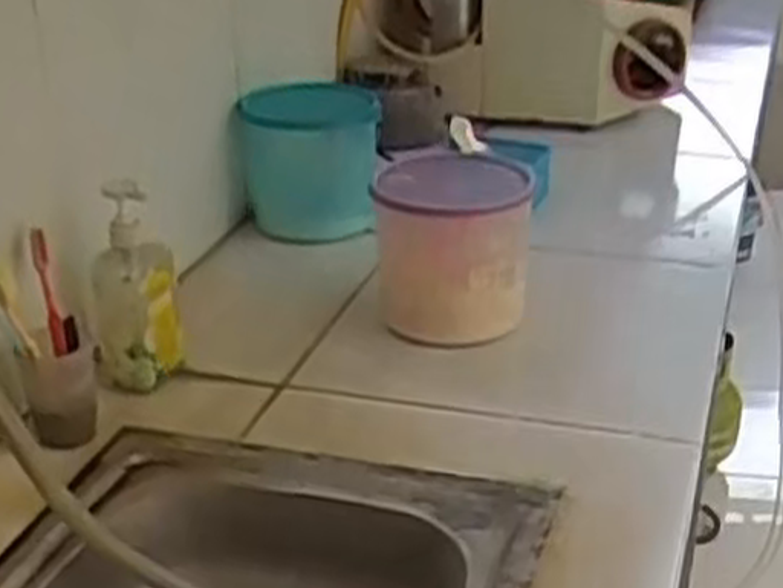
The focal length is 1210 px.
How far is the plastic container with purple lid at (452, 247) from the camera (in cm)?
126.5
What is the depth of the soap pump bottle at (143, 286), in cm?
113.6
